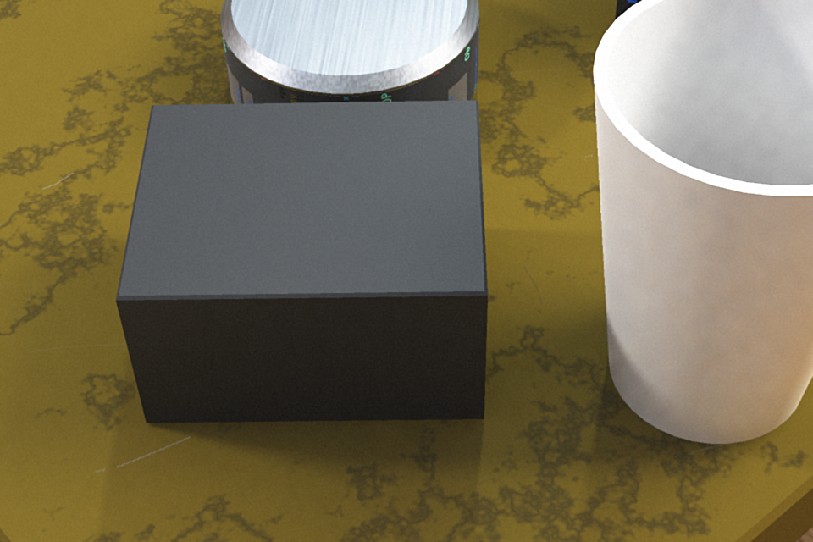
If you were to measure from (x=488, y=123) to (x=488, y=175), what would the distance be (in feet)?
0.08

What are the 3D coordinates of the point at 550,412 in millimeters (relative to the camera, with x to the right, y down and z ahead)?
(40, 39, 405)

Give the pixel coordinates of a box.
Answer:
[308, 263]

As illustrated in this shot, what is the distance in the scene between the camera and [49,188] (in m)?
0.47

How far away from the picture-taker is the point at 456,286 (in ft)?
1.20

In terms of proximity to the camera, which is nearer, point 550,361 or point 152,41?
point 550,361

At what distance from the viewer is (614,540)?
0.38m

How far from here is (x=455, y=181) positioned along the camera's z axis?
393 millimetres

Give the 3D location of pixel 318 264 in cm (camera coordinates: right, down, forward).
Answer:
(-2.3, -0.2, 37.3)

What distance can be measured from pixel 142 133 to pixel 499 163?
0.12m

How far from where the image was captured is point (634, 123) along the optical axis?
0.38 m

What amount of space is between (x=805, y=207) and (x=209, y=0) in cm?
28.6

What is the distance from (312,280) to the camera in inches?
14.54

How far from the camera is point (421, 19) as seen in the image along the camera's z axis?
47.0 cm

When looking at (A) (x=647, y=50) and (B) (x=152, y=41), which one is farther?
(B) (x=152, y=41)

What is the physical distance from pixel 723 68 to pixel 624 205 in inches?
2.34

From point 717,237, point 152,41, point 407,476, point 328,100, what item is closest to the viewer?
point 717,237

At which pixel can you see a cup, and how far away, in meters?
(701, 234), 0.329 meters

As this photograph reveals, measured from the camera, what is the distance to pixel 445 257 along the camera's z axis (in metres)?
0.37
